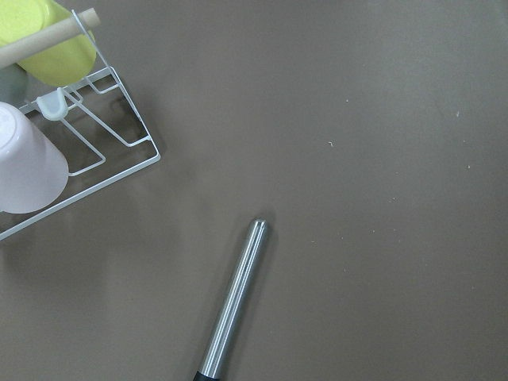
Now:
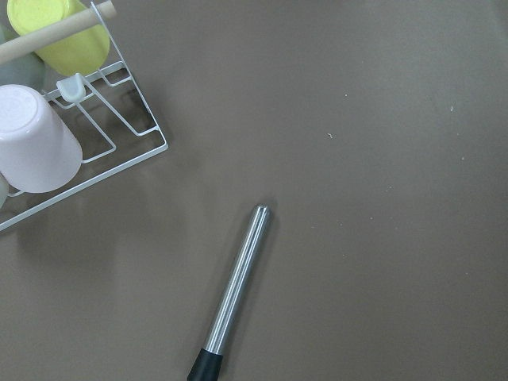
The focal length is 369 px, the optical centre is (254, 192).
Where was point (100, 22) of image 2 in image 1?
[82, 32]
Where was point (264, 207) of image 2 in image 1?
[262, 221]
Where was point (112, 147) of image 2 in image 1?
[101, 159]
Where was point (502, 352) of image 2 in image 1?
out of view
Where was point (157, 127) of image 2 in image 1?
[149, 137]
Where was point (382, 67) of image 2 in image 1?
[384, 70]
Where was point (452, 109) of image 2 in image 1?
[457, 114]
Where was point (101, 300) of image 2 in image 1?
[92, 320]
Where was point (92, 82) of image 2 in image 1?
[79, 90]
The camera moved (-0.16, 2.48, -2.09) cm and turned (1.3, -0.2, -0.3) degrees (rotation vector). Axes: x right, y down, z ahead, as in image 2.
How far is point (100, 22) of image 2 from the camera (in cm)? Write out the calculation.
Match in image 1: (82, 32)
Lens distortion: small
Corrected for the turn = (82, 32) rotated by (-1.3, 0.2, 0.3) degrees = (86, 41)
Disparity in y = 41 - 22 = 19 px
Pixels from centre = 41 - 192 = -151 px
Depth = (focal length · move down - pixels from centre · move ahead) / disparity = (369 · 2.48 - (-151) · (-2.09)) / 19 = (915.12 - 315.59) / 19 = 599.53 / 19 = 31.6 cm
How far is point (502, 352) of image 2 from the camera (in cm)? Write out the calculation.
Match in image 1: out of view, so can't triangulate
Estimated depth ≈ 43.0 cm
